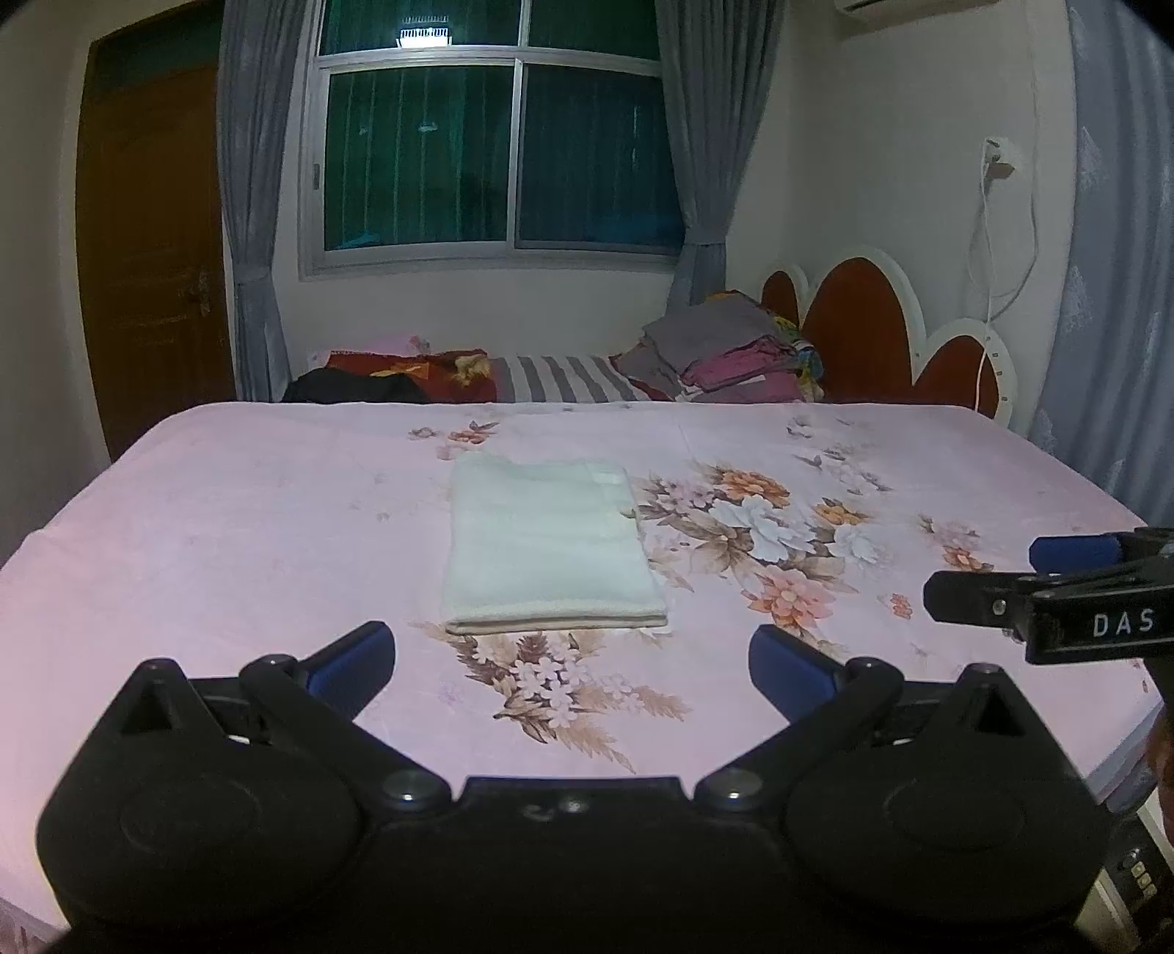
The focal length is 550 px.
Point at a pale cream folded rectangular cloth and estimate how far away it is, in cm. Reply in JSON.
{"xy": [546, 547], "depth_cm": 49.1}
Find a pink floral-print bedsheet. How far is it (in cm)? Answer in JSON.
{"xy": [219, 529], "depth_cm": 46.9}
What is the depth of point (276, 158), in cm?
154.1
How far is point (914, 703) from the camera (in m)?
0.076
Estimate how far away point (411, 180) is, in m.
1.837
